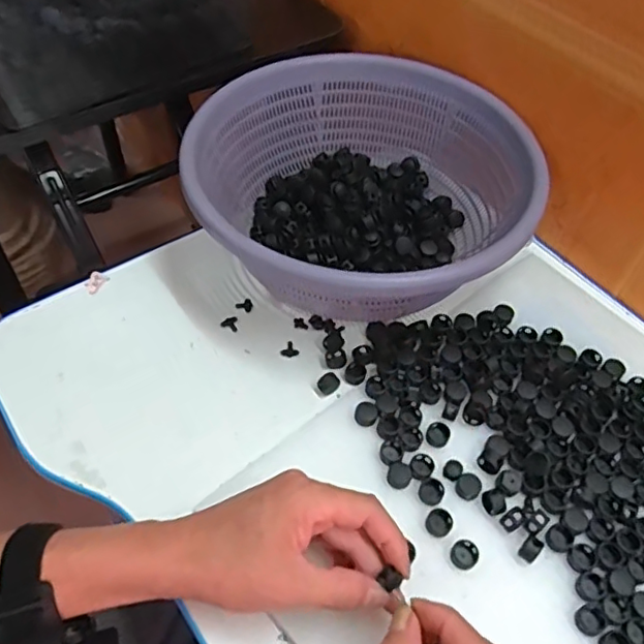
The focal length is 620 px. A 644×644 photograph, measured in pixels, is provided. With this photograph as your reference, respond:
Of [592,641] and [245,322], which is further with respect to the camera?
[245,322]

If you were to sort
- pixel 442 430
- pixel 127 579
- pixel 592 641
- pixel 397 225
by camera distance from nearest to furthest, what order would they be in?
1. pixel 127 579
2. pixel 592 641
3. pixel 442 430
4. pixel 397 225

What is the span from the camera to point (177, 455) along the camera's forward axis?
0.453 meters

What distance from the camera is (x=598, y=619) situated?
1.256ft

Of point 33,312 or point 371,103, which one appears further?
point 371,103

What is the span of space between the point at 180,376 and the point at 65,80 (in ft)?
0.907

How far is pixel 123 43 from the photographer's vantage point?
0.536 metres

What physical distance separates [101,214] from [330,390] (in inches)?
48.99

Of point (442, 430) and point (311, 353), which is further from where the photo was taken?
point (311, 353)

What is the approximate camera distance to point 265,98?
58.4cm

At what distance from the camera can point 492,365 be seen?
0.491m

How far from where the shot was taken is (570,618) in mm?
388

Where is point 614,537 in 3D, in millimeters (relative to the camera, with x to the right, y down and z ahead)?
(195, 143, 414)

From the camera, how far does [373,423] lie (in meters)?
0.462

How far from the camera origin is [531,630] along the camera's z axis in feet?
1.260

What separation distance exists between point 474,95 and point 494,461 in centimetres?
32.6

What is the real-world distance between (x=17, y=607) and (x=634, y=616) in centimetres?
36.0

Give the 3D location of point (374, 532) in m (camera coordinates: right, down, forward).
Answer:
(0.031, 0.122, 0.359)

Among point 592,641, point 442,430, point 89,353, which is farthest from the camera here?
point 89,353

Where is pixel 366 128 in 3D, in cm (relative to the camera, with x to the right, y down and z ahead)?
(4.6, -20.0, 63.7)

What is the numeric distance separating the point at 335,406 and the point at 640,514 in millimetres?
224

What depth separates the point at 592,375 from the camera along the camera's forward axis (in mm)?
489

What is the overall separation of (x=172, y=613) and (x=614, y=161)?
20.71 inches
